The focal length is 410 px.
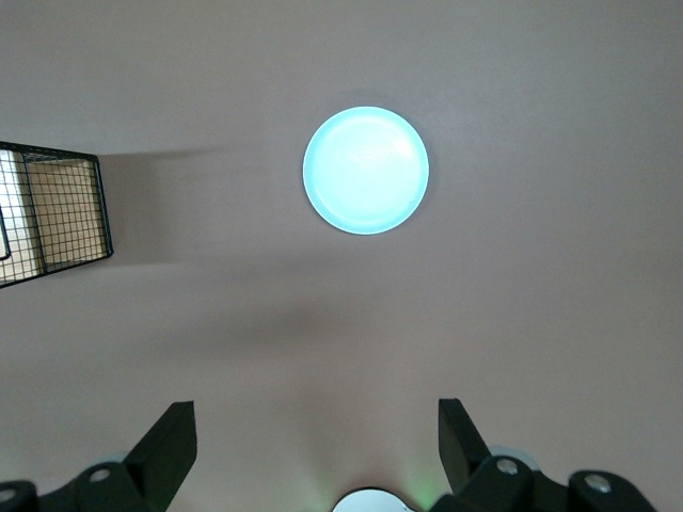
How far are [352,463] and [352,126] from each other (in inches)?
22.01

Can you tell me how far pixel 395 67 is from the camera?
596 mm

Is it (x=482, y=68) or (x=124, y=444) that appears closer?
(x=482, y=68)

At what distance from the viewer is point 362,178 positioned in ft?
2.042

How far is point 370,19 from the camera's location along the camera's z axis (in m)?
0.586

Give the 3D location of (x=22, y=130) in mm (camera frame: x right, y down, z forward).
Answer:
(-492, -195, 626)

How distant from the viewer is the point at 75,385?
2.298 feet

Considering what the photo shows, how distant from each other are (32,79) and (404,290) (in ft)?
2.127

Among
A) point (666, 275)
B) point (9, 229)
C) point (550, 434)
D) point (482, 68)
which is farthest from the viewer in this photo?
point (550, 434)

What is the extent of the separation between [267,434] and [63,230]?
1.471 feet

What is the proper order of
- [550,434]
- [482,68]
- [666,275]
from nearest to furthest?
[482,68]
[666,275]
[550,434]

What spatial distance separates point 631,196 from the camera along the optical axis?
0.617 m

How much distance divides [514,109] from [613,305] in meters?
0.345

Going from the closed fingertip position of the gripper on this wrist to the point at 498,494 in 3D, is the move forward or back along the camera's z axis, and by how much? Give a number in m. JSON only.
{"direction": "back", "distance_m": 0.070}

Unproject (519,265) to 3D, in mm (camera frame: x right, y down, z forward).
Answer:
(272, 11, 640)

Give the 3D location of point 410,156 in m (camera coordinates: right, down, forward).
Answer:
(0.098, -0.151, 0.613)

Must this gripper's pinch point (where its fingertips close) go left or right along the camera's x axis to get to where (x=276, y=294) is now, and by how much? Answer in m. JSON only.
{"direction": "left", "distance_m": 0.097}

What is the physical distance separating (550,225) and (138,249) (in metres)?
0.644

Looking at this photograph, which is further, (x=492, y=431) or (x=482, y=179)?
(x=492, y=431)

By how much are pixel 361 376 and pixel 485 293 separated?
0.788 feet

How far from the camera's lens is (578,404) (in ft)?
2.223

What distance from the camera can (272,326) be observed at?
2.200 feet

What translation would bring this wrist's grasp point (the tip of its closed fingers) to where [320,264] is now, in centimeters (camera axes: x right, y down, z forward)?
(-2.6, -5.0, 48.7)

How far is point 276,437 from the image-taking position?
0.706 meters

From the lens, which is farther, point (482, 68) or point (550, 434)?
point (550, 434)

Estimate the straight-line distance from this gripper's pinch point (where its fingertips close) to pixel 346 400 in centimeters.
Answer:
55.6

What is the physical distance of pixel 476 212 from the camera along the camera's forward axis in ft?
2.063
